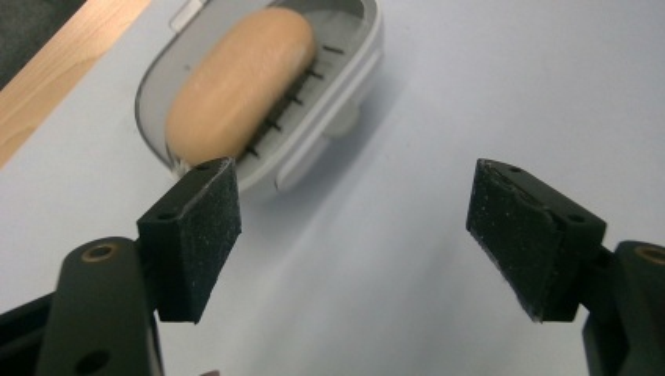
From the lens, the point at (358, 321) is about 18 centimetres away.
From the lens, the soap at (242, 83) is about 15 centimetres away.
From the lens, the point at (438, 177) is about 20 centimetres away.
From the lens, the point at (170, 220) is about 7 centimetres away.
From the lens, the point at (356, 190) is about 20 centimetres away.
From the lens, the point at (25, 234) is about 20 centimetres away.
